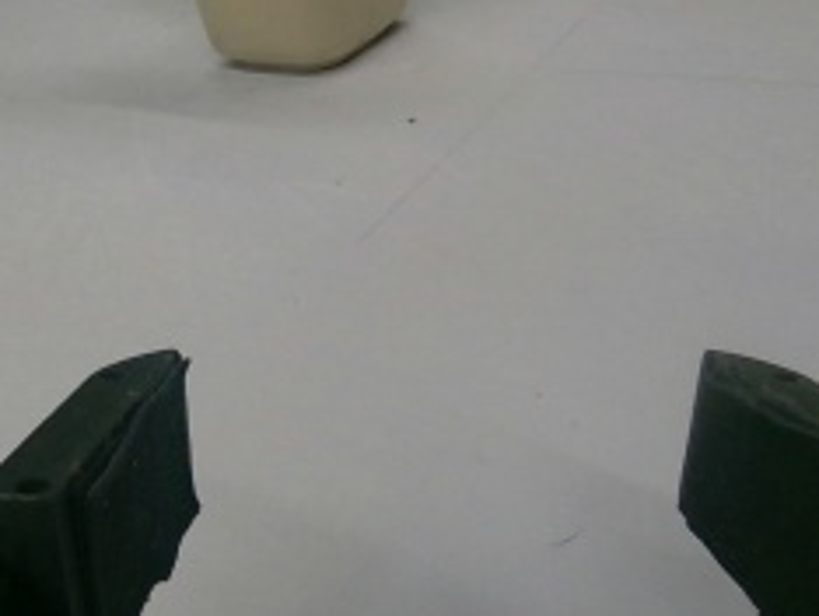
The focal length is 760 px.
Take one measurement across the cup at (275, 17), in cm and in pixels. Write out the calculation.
Actual size: about 9.1 cm
Edge pixels: (201, 17), (400, 17)
Size in pixels = 400 - 201 = 199 px
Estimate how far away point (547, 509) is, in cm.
15.1
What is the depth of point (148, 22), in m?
0.448
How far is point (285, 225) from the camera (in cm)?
24.9
